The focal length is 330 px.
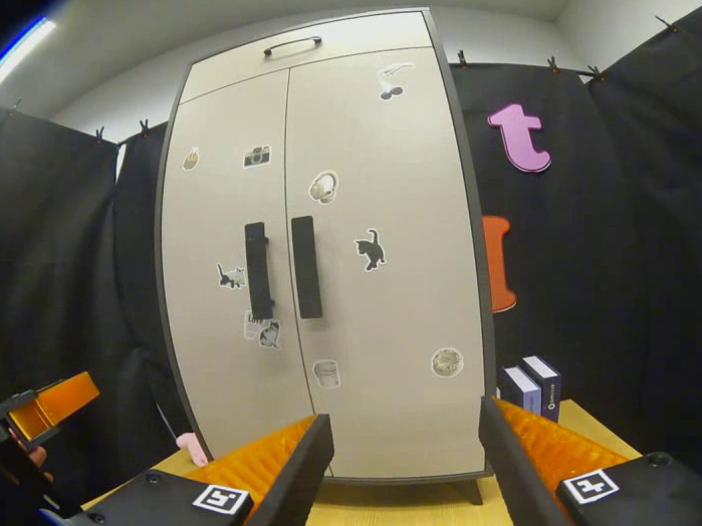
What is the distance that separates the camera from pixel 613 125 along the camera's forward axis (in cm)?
75.8

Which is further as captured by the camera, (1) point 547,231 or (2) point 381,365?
(1) point 547,231

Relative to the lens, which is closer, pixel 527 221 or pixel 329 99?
pixel 329 99

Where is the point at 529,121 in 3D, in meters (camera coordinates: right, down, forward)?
(0.581, -0.553, 0.861)

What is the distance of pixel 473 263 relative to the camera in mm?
391

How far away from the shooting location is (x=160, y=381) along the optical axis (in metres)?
1.05

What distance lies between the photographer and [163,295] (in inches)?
18.73

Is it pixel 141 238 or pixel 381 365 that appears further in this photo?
pixel 141 238

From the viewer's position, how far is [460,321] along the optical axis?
39.2 centimetres

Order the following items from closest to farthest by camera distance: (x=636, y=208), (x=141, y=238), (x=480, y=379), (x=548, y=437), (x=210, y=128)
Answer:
(x=548, y=437), (x=480, y=379), (x=210, y=128), (x=636, y=208), (x=141, y=238)

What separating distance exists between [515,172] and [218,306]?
0.92 metres

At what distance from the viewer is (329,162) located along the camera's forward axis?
1.406ft

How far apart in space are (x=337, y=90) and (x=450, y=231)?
30.4cm

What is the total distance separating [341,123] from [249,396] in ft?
1.59

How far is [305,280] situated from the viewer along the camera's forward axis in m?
0.40

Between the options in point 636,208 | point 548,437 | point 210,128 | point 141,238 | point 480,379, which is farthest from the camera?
point 141,238

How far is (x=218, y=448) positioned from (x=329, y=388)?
29.0 cm

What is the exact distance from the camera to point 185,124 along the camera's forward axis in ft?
1.58

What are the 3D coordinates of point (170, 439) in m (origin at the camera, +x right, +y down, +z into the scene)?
(-0.841, 0.857, 1.056)

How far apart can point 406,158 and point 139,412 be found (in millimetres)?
1337

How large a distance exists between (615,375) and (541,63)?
1.46 meters

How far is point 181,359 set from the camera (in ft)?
1.54

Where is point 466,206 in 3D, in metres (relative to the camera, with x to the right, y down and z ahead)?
(0.150, -0.086, 0.395)
